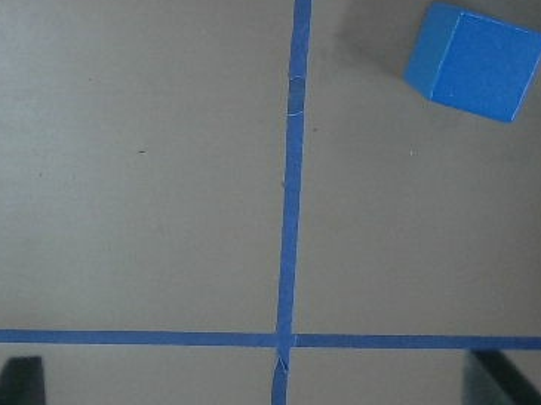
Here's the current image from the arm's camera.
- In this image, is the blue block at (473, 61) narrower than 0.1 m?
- Yes
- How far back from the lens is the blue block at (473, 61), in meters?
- That's 0.353 m.
